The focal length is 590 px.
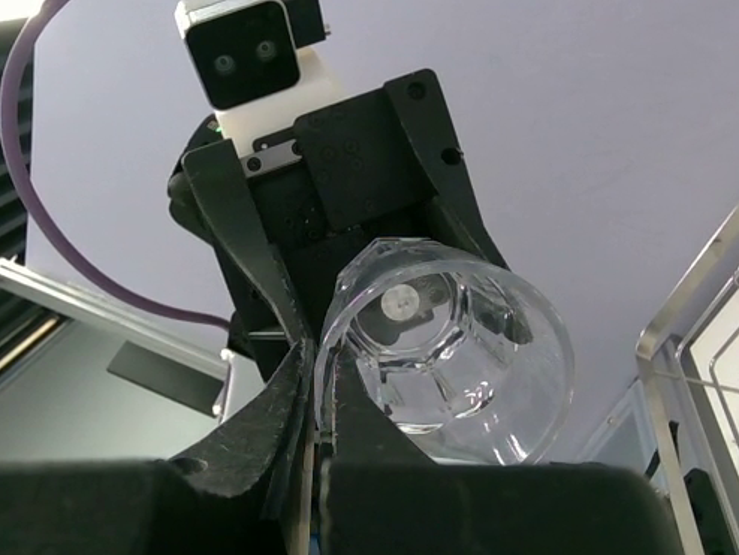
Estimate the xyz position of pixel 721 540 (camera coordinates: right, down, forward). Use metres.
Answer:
(0.276, 0.206, 0.466)

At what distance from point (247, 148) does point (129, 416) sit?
10.479 ft

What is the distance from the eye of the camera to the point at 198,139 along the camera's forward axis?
0.315m

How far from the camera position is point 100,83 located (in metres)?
0.711

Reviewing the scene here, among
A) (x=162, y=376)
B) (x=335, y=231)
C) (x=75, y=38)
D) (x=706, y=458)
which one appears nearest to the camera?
(x=335, y=231)

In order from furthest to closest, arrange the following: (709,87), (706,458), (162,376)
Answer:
(162,376) > (709,87) > (706,458)

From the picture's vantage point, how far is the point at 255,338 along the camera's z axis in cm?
23.1

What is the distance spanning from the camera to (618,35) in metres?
0.569

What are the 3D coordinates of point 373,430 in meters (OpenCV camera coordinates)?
(0.000, 0.023, 0.087)

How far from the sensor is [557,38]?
58.1 centimetres

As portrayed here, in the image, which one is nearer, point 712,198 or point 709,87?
point 709,87

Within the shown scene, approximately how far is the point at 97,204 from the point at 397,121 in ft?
2.274

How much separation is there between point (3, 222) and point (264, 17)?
3.421m

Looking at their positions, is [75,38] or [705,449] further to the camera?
[75,38]

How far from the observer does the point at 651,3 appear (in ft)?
1.808

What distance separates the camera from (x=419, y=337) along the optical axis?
0.203 m

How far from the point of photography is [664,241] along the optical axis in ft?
2.152

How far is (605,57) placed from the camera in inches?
22.87

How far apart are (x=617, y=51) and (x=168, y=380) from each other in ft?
2.678

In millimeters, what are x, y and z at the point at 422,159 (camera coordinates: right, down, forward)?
(19, -44, 219)

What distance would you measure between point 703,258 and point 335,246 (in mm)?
375

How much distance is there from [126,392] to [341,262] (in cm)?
328.0

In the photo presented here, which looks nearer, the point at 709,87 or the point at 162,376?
the point at 709,87
